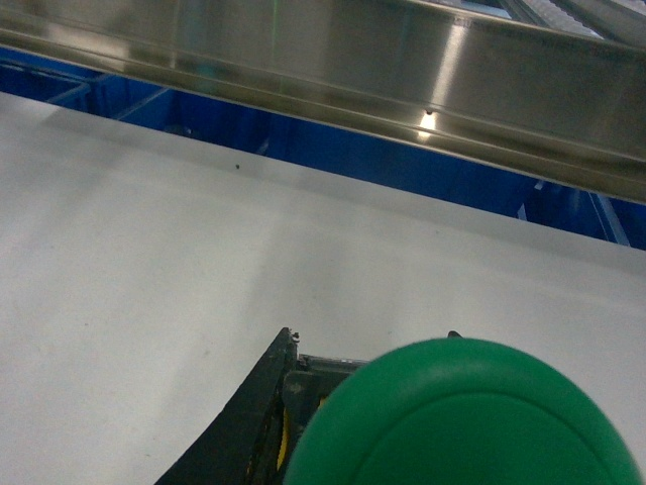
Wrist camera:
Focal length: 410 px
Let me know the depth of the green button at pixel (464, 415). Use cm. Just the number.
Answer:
5.4
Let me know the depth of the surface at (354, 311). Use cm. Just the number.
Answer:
30.9
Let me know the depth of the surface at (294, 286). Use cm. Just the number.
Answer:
31.8
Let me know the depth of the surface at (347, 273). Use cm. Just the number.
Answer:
33.3
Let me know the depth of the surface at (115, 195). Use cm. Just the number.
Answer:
35.9
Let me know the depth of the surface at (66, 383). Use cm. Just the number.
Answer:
24.8
